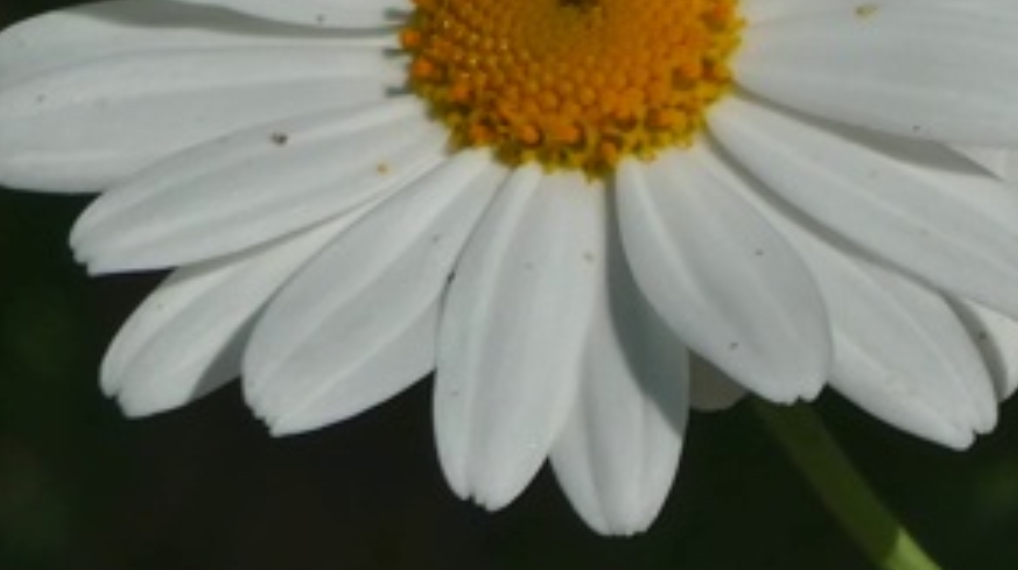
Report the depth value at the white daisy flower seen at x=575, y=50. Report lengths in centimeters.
25.2 centimeters

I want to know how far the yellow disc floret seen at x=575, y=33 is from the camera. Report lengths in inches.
9.9 inches

